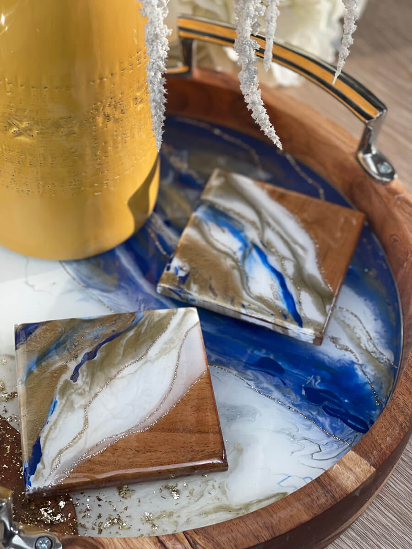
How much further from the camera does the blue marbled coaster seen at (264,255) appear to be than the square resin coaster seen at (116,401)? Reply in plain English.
Roughly 7.3 centimeters.
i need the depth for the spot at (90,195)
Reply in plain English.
The camera is 46.1 centimeters from the spot at (90,195).
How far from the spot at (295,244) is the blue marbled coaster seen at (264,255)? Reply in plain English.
About 2.2 centimeters, straight-line.
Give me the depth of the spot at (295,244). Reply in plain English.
Around 51.4 centimeters.
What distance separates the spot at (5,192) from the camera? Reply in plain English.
The camera is 45.8 centimeters from the spot at (5,192).
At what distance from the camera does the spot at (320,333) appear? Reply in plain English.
Approximately 47.1 centimeters.
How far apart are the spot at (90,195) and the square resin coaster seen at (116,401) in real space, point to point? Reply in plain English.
It's about 11.3 centimeters.
